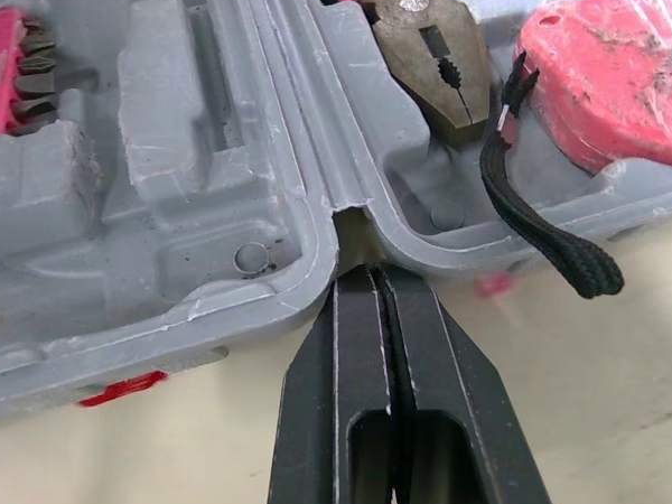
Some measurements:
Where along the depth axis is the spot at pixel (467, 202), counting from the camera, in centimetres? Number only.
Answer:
10.7
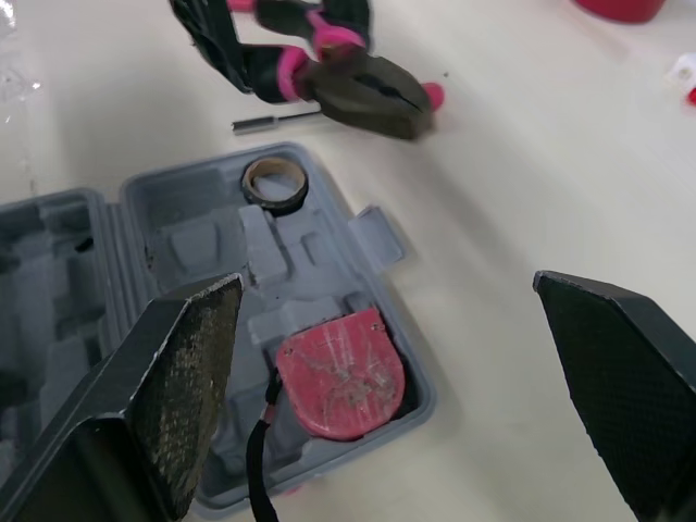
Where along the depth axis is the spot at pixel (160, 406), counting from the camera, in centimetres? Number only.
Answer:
6.2
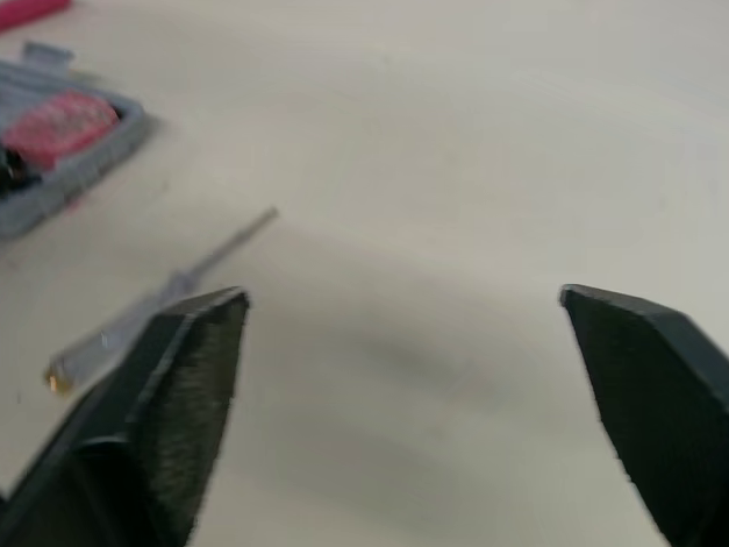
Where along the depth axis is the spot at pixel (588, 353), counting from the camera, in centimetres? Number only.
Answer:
9.1
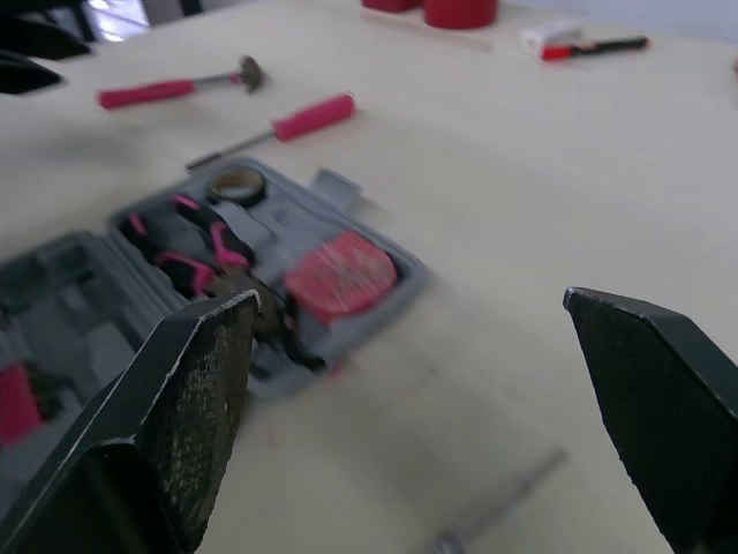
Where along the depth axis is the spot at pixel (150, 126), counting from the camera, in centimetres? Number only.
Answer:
47.3
